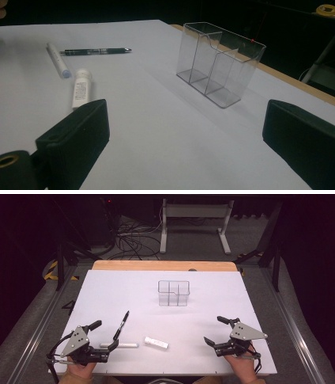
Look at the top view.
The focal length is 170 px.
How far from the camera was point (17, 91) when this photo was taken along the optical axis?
250mm

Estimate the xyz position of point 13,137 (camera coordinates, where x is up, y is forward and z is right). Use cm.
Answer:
(-4.7, 19.0, -17.1)

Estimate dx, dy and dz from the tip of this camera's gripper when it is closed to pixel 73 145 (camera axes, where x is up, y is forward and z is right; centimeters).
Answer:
(-0.9, -5.2, -4.2)

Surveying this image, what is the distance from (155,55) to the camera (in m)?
0.415

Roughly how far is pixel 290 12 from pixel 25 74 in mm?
1261

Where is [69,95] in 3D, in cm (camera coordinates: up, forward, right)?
(0.0, 26.0, -14.9)

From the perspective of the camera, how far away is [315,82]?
1404mm

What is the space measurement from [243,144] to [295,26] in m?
1.812

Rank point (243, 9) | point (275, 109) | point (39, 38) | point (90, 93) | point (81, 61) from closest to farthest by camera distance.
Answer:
point (275, 109), point (90, 93), point (81, 61), point (39, 38), point (243, 9)

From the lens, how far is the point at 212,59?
0.872 feet

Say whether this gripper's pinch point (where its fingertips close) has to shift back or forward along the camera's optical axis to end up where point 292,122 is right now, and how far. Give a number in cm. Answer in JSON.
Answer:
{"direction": "back", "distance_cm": 3.9}

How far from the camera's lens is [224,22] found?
1.673 metres

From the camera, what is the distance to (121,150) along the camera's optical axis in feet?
0.642

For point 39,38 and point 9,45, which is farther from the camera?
point 39,38

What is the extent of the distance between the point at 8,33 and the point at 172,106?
43.6 cm

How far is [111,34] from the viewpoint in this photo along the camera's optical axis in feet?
1.631

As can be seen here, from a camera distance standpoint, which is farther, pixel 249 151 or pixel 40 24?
pixel 40 24

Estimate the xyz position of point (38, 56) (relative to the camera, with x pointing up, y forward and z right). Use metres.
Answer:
(0.077, 0.337, -0.255)

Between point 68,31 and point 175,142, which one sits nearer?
point 175,142

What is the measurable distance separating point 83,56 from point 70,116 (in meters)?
0.338

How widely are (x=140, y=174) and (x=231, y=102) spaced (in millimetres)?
192

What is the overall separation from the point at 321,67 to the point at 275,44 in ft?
1.641

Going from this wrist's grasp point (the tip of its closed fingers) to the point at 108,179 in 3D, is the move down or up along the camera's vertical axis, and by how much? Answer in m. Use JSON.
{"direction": "down", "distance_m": 0.074}

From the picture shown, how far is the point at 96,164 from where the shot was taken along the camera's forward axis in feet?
0.583

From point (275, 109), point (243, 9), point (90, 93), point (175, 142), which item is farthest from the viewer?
point (243, 9)

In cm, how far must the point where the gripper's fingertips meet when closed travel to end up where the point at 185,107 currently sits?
16.5

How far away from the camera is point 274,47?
69.10 inches
